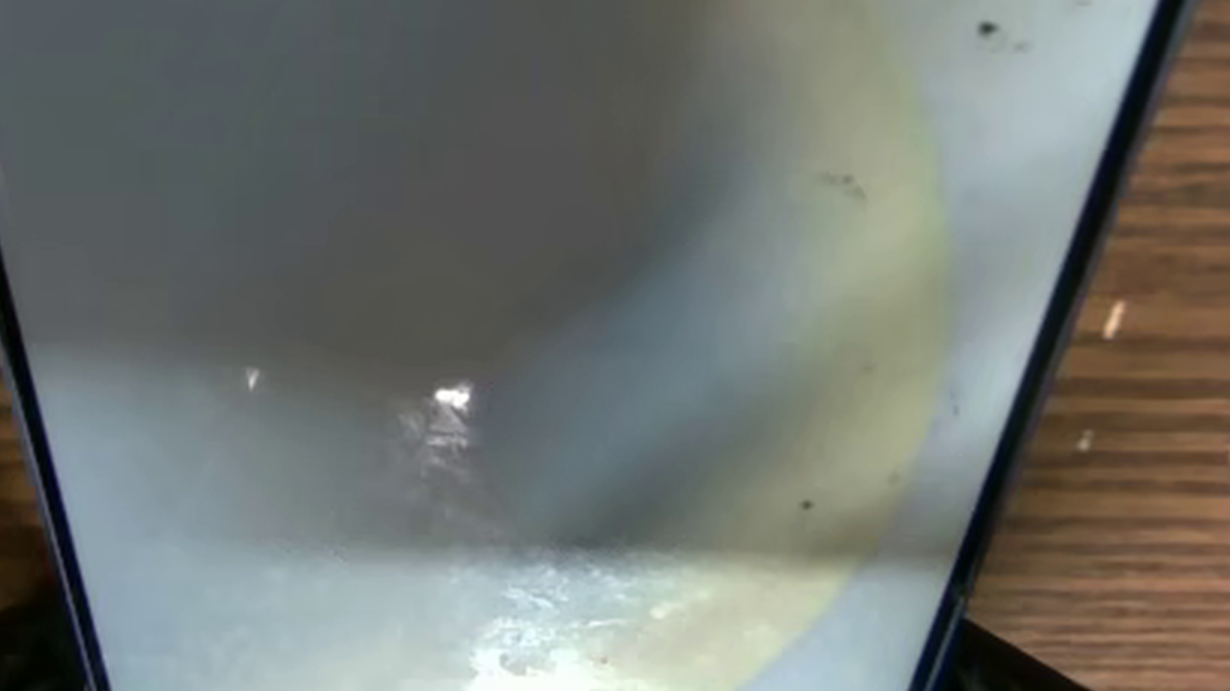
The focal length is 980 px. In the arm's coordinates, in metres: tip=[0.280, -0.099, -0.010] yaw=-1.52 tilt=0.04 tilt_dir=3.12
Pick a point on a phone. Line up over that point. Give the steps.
Phone: at (542, 106)
Going straight down, the gripper lands at: (486, 653)
Offset right in the image ≈ 0.004 m
Offset up in the image ≈ 0.057 m
Image right, in the arm's axes = (cos(yaw), sin(yaw)) = (cos(-1.52), sin(-1.52)) = (0.051, -0.999)
Image up, in the arm's axes = (-sin(yaw), cos(yaw)) = (0.999, 0.051)
Move = offset right * image right + offset up * image up = 0.004 * (0.051, -0.999) + 0.057 * (0.999, 0.051) = (0.057, -0.001) m
Target = tip + move = (0.280, -0.099) + (0.057, -0.001) = (0.337, -0.100) m
Length of the move = sqrt(0.057^2 + (-0.001)^2) = 0.057 m
Lined up already (within 0.02 m)? 0.057 >= 0.02, so no
